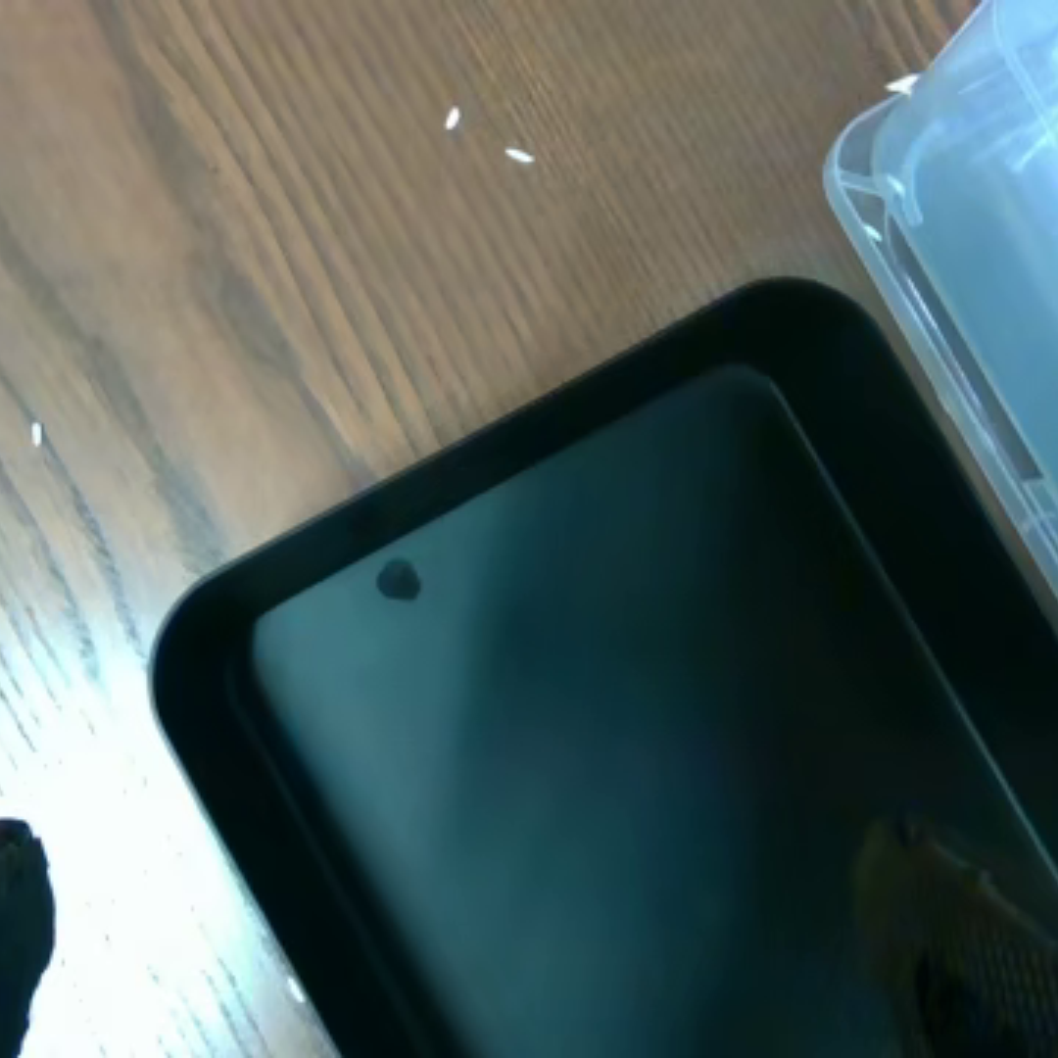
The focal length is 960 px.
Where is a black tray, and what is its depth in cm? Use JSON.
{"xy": [553, 700], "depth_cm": 25.2}
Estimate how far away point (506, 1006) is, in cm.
24.5
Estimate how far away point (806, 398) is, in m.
0.257
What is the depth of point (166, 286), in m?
0.259
